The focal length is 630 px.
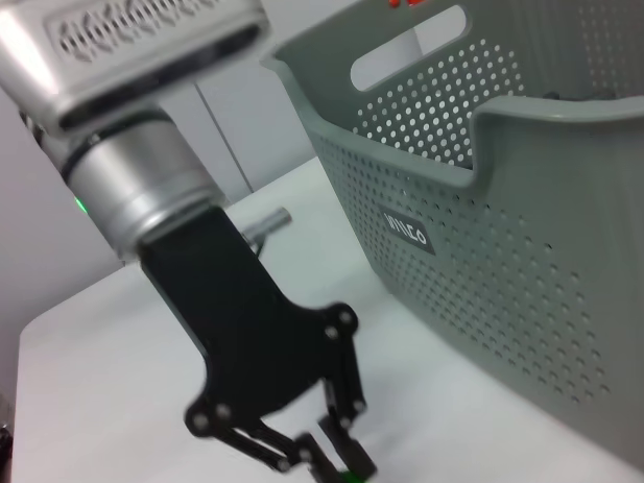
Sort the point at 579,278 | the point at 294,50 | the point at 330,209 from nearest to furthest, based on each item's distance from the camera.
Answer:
the point at 579,278
the point at 294,50
the point at 330,209

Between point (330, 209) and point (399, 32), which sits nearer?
point (399, 32)

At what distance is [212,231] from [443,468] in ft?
0.59

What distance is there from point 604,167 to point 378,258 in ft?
0.90

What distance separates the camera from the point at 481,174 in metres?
0.24

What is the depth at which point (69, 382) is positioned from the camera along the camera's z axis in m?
0.59

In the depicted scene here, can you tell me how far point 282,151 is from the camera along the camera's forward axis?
0.80 metres

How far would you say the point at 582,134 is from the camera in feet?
0.62

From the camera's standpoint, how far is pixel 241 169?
0.79m

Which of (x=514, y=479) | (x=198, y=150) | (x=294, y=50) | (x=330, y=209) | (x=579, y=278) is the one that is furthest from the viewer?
(x=198, y=150)

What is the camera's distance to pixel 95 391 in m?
0.55

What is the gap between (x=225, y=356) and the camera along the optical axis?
0.28 m

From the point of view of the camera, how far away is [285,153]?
79.9cm

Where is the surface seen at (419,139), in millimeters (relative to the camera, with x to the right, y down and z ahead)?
(81, -86, 529)

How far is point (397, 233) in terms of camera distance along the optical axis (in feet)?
1.21

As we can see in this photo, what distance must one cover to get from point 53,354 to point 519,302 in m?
0.52

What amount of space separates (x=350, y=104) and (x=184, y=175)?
9.75 inches

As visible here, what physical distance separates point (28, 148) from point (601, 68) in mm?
573

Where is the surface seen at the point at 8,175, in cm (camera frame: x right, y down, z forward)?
(-34.0, -7.1, 70.0)

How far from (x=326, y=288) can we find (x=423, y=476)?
218mm

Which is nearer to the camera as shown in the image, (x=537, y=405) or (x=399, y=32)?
(x=537, y=405)

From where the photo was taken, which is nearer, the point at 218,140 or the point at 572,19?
the point at 572,19

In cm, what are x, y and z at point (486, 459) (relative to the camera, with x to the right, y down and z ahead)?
(8.7, 11.5, 33.2)
